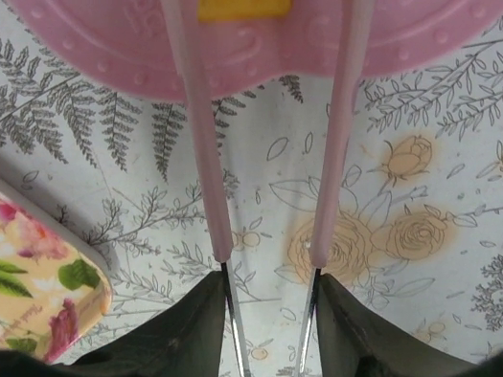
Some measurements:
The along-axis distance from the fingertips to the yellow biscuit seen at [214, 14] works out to 0.046 m.
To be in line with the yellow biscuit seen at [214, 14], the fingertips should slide 0.017 m to the left.
